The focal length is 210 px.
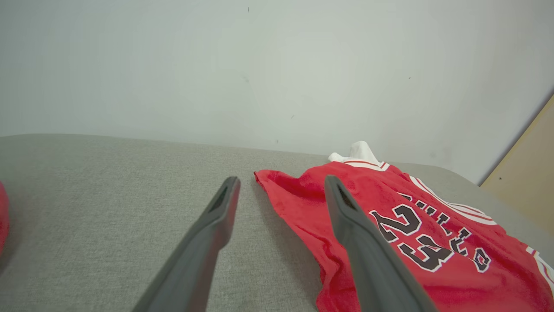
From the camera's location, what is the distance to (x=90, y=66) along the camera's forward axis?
1.451 feet

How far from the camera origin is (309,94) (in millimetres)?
612

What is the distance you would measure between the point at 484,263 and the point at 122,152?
1.555 feet

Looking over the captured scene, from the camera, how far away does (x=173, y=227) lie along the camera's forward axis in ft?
0.64

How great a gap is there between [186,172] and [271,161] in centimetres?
12.8

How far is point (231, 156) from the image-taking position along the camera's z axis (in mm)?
333

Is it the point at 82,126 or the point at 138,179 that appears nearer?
the point at 138,179

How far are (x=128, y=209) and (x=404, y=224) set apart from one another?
310 millimetres

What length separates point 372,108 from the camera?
0.69 meters

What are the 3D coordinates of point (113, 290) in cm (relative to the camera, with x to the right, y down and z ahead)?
(-11.4, 9.8, 14.4)

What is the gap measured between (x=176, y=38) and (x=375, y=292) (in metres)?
0.55

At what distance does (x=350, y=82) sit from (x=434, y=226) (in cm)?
47.2

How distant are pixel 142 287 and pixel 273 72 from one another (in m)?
0.52

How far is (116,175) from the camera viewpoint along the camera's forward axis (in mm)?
240

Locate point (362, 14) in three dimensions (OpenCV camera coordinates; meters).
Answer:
(0.227, -0.353, 0.535)

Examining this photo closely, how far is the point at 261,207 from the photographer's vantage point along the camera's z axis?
0.24 metres

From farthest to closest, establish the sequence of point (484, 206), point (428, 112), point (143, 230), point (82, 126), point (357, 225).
point (428, 112) → point (82, 126) → point (484, 206) → point (143, 230) → point (357, 225)

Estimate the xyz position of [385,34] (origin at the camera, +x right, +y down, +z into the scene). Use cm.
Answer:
(30.9, -32.3, 57.6)

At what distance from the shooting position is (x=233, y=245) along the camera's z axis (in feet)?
0.63

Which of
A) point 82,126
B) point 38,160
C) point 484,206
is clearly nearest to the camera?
point 38,160

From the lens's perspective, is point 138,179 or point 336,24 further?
point 336,24

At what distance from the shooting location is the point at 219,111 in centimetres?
56.8

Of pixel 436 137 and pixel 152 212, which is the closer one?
pixel 152 212
